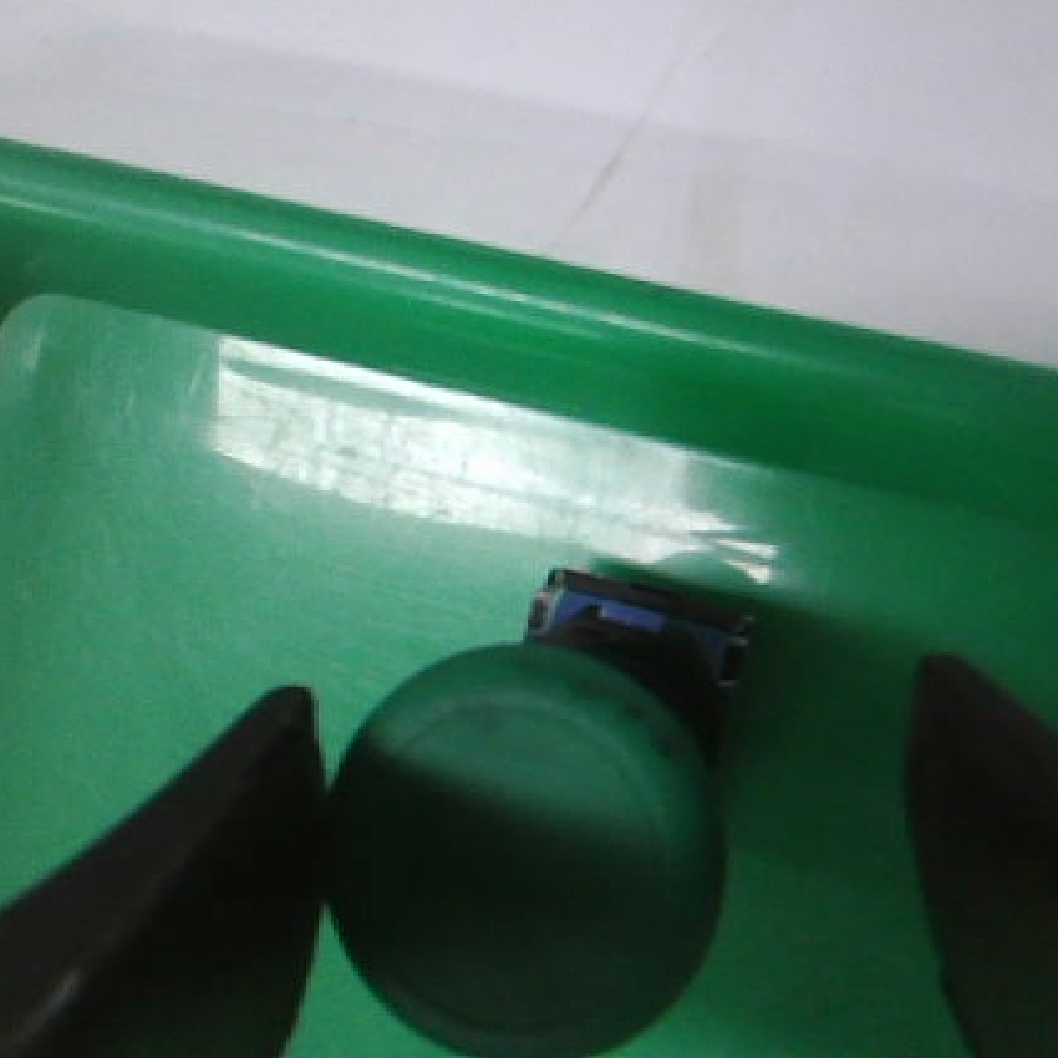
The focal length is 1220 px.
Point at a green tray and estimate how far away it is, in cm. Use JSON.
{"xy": [170, 446], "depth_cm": 20.4}
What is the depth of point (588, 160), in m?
0.194
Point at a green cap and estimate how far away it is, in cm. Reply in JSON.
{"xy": [529, 847], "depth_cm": 11.0}
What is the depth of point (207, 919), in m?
0.084
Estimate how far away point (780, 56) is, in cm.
18.9
